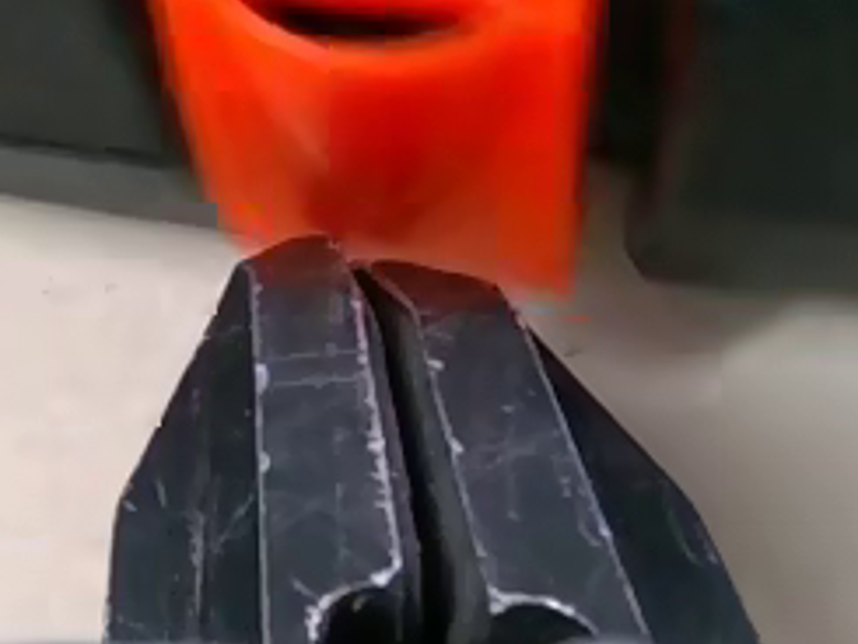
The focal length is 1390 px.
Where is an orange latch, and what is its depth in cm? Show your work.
Location: (386, 103)
Edges: (164, 50), (585, 94)
Apparent size = sqrt((585 - 164)**2 + (94 - 50)**2) = 423 px
Real size ~ 2.6 cm
Distance = focal length * real size / apparent size = 1390 * 2.6 / 423 = 8.5 cm
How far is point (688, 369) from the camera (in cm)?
11.3
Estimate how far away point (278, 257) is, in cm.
9.1
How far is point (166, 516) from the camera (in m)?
0.068
